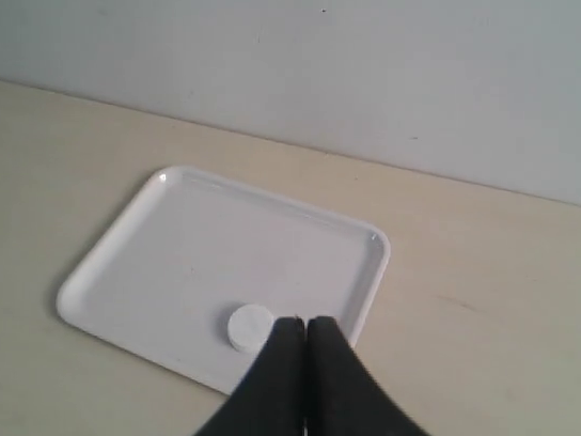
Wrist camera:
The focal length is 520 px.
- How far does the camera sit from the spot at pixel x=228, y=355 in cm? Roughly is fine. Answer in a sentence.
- I'd say 46cm.
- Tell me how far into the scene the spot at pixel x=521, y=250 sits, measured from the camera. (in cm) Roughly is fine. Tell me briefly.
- Depth: 51cm.
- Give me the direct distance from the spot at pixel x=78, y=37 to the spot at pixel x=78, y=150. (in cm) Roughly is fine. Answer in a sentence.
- I'd say 13cm.
